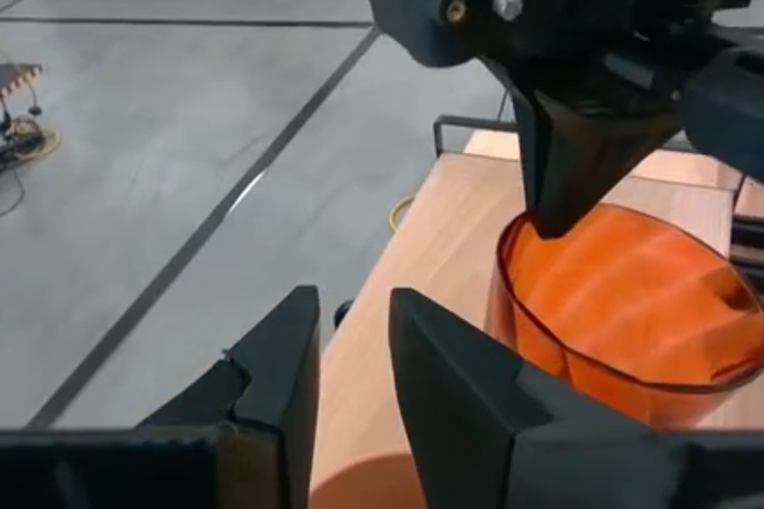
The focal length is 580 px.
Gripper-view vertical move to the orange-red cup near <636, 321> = down
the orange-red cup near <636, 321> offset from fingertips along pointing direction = 10.3 centimeters
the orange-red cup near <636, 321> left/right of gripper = right
